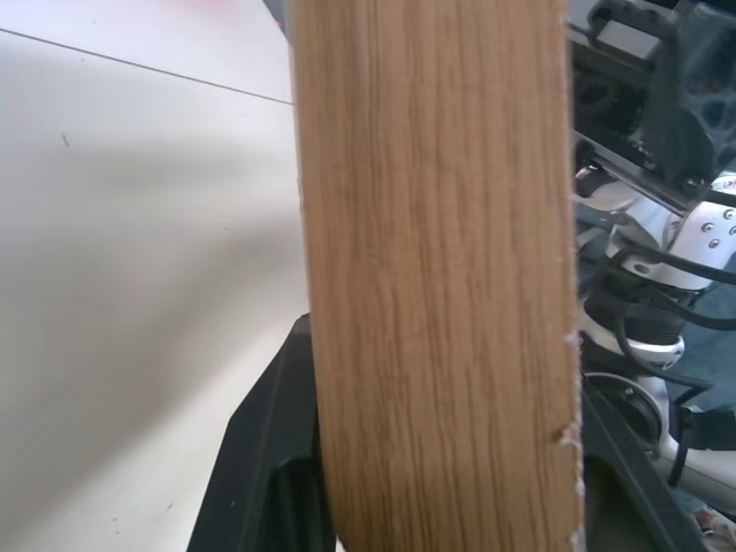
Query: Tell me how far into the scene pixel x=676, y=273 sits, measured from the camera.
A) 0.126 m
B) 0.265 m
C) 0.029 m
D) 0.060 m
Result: B
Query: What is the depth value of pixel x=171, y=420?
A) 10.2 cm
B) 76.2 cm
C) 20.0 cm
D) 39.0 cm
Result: C
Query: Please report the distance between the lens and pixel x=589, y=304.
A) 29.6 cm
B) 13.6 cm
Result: A
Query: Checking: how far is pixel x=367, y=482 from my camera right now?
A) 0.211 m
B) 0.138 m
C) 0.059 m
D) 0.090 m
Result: C
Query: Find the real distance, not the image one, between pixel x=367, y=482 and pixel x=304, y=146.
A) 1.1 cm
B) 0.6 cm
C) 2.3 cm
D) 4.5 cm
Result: D
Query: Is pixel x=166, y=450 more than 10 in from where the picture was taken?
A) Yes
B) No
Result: B
